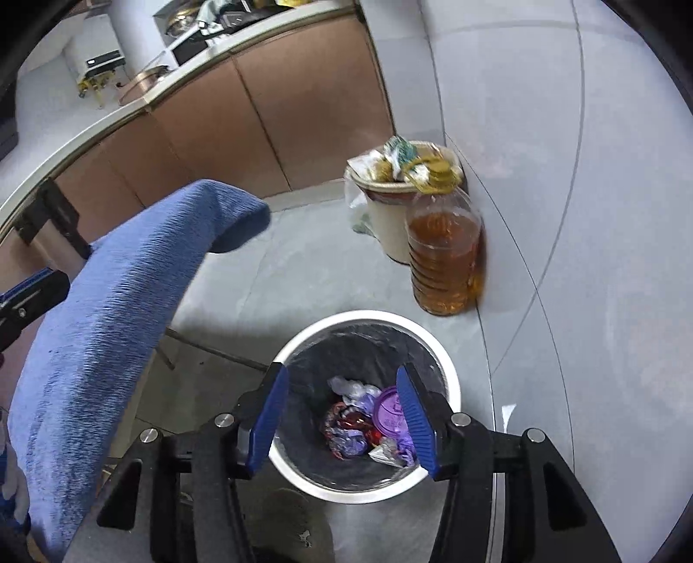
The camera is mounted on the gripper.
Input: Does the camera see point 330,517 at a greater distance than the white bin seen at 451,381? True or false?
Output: True.
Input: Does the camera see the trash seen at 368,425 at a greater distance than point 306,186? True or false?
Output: False.
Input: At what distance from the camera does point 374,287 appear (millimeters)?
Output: Maybe 733mm.
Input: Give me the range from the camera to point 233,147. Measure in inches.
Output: About 34.1in from the camera.
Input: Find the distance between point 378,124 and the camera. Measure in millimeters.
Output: Depth: 771mm.
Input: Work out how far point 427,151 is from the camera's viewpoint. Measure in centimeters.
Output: 61.2cm, roughly.
